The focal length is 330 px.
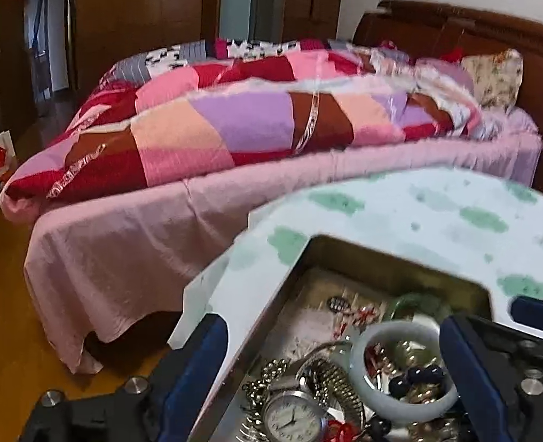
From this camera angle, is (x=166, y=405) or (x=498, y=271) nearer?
(x=166, y=405)

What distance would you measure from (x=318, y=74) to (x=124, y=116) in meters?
0.67

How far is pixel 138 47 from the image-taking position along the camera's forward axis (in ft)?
8.38

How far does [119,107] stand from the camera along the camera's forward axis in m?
0.96

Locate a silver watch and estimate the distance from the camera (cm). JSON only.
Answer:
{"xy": [289, 421], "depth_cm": 15.4}

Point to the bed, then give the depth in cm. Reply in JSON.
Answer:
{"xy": [222, 130], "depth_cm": 75.0}

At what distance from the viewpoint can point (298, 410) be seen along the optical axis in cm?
15.6

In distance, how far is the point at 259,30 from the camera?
324.6cm

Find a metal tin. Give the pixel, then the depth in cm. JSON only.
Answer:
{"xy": [385, 261], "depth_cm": 24.0}

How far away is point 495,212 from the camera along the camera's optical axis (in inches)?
14.13

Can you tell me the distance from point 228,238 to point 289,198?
1.294 feet

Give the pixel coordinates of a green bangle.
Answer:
(409, 303)

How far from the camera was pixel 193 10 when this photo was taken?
2.55 meters

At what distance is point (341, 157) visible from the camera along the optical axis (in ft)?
2.79

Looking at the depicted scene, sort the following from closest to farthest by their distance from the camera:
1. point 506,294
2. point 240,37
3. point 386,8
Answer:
point 506,294 < point 386,8 < point 240,37

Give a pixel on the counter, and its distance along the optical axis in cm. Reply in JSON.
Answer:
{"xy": [516, 215], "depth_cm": 35.3}

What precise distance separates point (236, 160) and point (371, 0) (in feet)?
9.08

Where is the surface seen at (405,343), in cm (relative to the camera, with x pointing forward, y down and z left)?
(19.3, 8.1, -8.6)

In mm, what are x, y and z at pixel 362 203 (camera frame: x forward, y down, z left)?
(372, -21, -106)

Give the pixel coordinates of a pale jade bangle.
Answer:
[401,367]

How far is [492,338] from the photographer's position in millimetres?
119

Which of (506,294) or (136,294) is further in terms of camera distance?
(136,294)

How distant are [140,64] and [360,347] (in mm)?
1713
